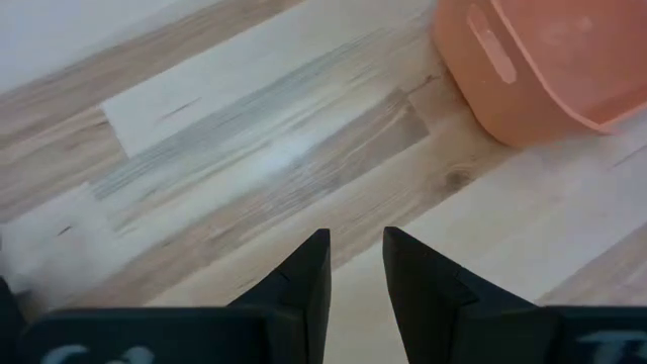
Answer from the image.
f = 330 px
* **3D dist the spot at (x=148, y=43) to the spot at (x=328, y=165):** 14.9 cm.
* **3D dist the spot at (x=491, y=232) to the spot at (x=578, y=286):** 7.1 cm.
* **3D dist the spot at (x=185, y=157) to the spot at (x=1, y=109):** 11.7 cm.
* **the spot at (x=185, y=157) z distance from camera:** 21.0 cm.
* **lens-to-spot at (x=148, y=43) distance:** 22.2 cm.
